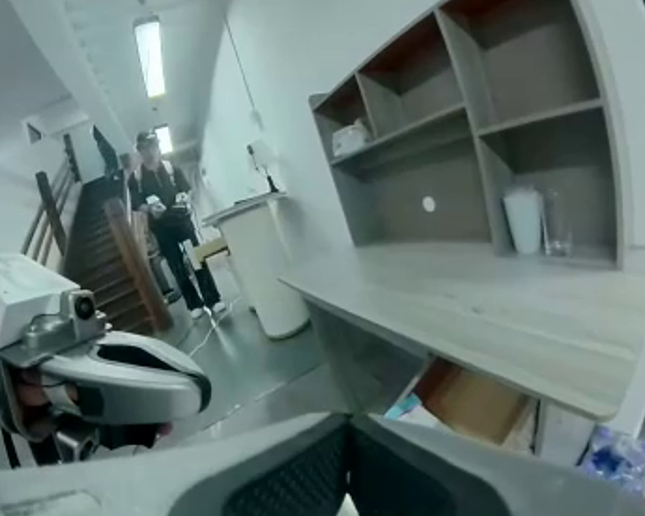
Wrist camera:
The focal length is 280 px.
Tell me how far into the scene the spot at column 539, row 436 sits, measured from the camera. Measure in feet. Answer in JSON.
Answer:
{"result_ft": 0.9}
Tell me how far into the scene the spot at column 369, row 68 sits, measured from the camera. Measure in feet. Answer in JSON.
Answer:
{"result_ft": 2.4}
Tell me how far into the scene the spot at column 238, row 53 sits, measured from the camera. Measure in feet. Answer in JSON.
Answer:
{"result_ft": 5.9}
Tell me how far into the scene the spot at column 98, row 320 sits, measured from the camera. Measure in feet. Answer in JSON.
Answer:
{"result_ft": 0.6}
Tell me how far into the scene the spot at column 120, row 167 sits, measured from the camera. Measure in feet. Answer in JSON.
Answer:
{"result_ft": 12.3}
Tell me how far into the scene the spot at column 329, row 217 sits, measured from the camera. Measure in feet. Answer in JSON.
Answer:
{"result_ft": 4.9}
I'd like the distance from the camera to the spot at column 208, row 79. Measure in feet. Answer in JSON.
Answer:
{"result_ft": 8.9}
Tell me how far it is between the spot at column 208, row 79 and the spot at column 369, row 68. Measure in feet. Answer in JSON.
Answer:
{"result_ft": 9.1}
